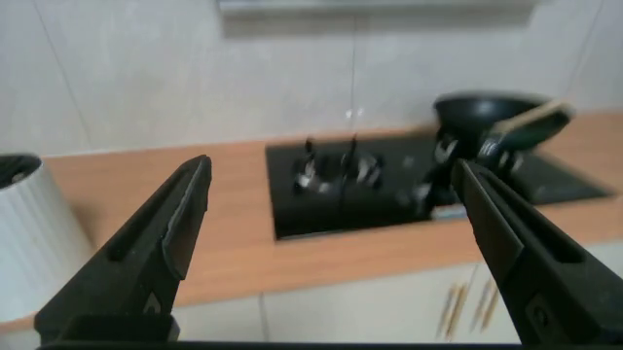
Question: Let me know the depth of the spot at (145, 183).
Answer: 74.0cm.

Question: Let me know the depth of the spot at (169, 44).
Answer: 78.4cm.

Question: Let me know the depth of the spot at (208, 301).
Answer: 49.1cm.

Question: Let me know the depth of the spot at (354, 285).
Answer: 53.0cm.

